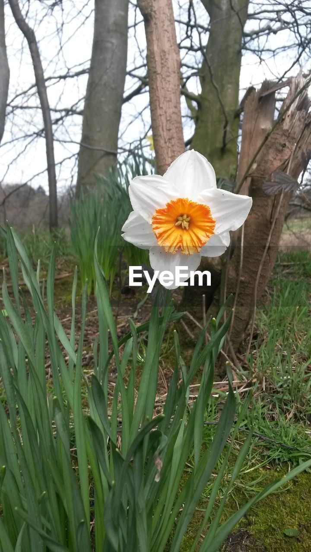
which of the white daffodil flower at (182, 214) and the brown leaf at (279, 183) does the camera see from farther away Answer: The brown leaf.
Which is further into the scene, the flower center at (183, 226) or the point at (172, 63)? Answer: The point at (172, 63).
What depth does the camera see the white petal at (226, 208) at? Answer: 39.2 cm.
